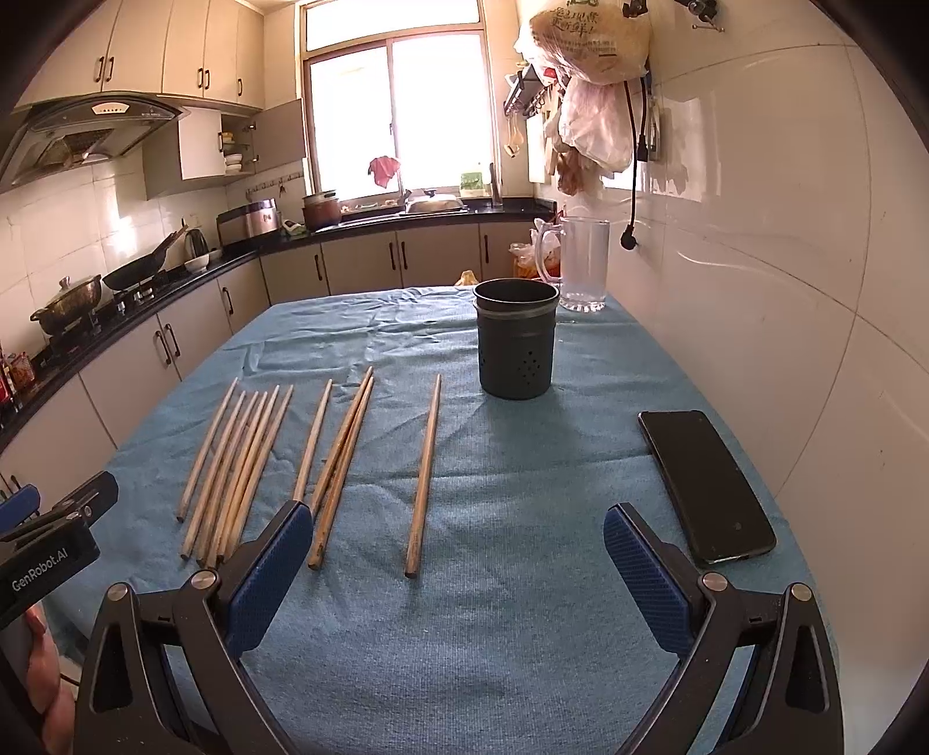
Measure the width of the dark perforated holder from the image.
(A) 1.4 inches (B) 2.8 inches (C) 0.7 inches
B
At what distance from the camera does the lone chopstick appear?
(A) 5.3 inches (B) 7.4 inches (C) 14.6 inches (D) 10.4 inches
D
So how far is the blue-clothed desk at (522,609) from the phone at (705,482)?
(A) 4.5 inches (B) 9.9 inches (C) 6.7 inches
C
